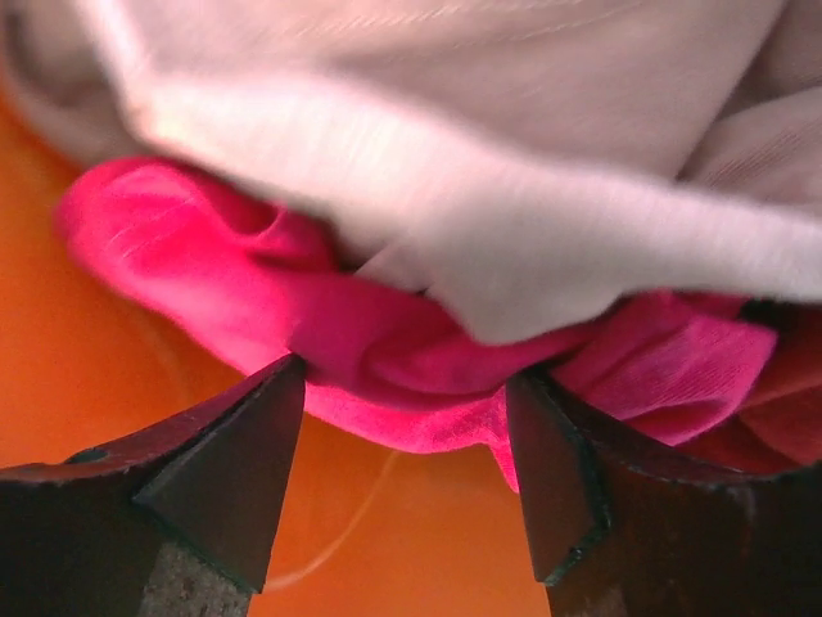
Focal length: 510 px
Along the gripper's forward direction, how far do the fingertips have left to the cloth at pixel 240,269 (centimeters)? Roughly 0.8 cm.
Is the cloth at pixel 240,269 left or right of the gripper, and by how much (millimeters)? 41 mm to the left.
